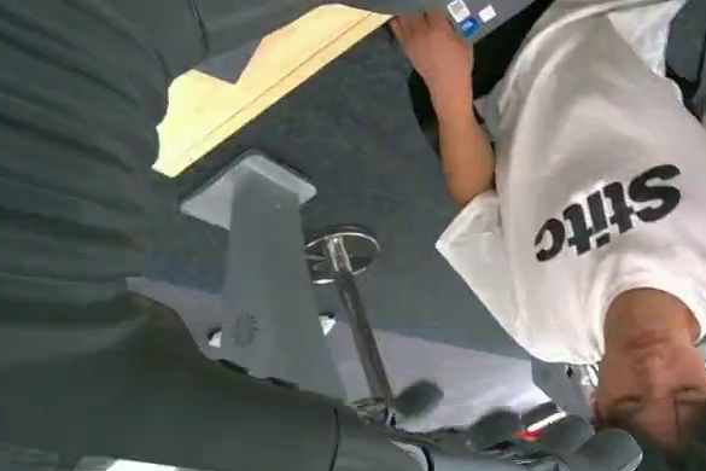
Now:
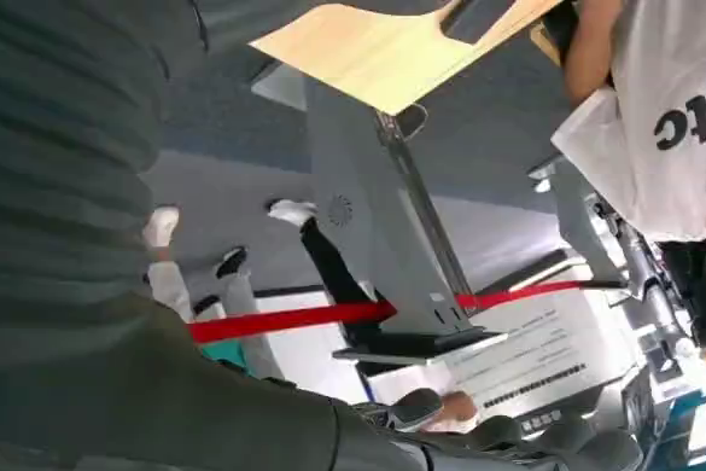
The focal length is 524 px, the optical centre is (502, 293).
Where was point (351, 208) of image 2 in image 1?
[257, 327]
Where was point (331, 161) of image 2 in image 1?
[244, 279]
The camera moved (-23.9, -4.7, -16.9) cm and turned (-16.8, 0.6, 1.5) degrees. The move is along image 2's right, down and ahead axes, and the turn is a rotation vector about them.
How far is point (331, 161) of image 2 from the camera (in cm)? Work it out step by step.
Match in image 1: (244, 279)
Lens distortion: small
Without the rotation = (244, 279) rotated by (16.8, -0.6, -1.5) degrees = (221, 126)
Disparity in x = 221 - 331 = -110 px
Pixels from centre = 221 - 502 = -281 px
Depth = (focal length · move right - pixels from centre · move ahead) / disparity = (524 · (-23.9) - (-281) · (-16.9)) / (-110) = (-12523.6 - 4748.9) / (-110) = -17272.5 / (-110) = 157.0 cm
